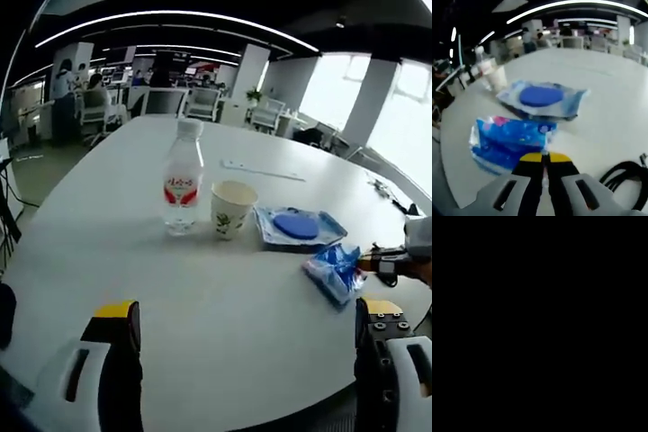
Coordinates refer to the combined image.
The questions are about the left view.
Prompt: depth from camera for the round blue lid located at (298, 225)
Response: It's roughly 36.3 cm from the lens.

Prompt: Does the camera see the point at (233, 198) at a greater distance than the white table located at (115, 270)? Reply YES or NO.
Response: YES

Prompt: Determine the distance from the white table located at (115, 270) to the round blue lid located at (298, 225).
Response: It's about 34.0 cm.

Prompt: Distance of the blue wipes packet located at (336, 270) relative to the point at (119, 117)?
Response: Straight line: 327.3 cm.

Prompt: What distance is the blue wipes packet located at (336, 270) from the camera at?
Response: It's about 26.1 cm away.

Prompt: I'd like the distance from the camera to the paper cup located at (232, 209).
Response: Roughly 27.1 cm from the viewpoint.

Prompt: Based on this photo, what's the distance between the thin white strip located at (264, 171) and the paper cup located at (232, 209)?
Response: Best guess: 35.8 cm.

